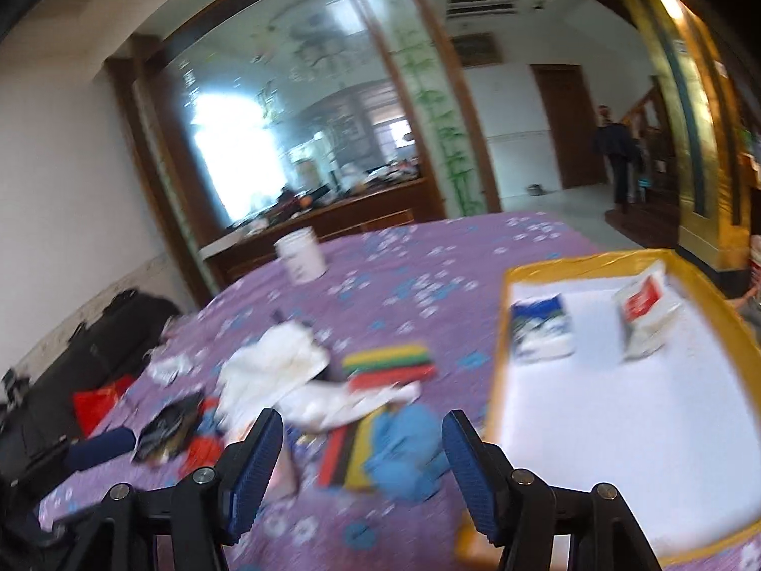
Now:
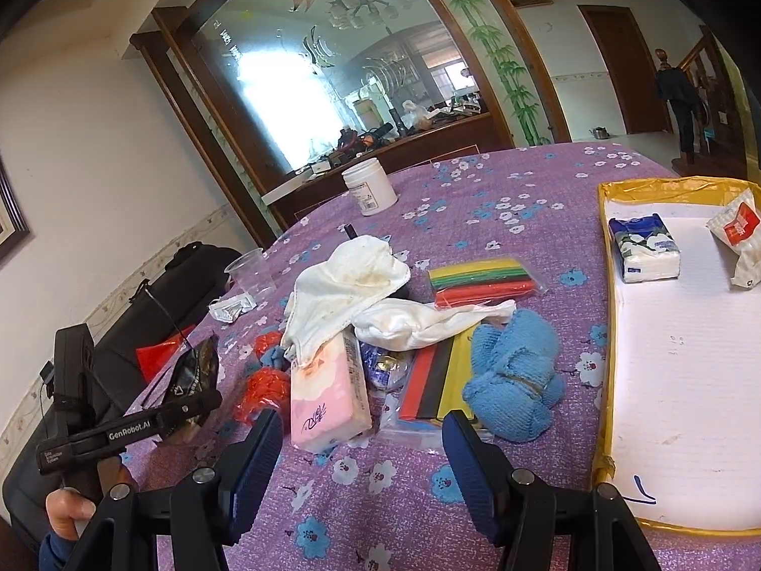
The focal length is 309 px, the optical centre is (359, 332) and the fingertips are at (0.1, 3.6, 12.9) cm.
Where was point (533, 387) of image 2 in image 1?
[418, 464]
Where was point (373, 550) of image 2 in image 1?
out of view
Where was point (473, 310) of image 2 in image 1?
[378, 394]
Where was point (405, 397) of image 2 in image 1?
[320, 468]
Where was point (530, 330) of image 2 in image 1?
[416, 420]
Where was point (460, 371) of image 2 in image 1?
[362, 450]
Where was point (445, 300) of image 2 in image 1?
[356, 383]
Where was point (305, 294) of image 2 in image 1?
[237, 375]
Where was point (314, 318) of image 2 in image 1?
[245, 397]
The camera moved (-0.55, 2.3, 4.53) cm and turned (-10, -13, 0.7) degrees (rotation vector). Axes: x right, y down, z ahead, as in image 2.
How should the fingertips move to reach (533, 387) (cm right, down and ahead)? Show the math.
In image 1: (418, 464)
Lens distortion: too large to triangulate
Depth by eye ≈ 12.7 cm
Right of the camera ≈ 8.1 cm
Down from the camera ≈ 2.6 cm
From the fingertips = (right, down, depth) - fingertips = (8.1, 2.6, 12.7) - (0.1, 3.6, 12.9) = (8.0, -1.0, -0.2) cm
Between the fingers? no
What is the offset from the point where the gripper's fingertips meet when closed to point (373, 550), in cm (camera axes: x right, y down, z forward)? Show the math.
In image 1: out of view, so can't triangulate
Depth by eye ≈ 12.7 cm
Right of the camera ≈ 0.7 cm
Down from the camera ≈ 10.9 cm
From the fingertips = (right, down, depth) - fingertips = (0.7, 10.9, 12.7) - (0.1, 3.6, 12.9) = (0.6, 7.3, -0.2) cm
Between the fingers? no
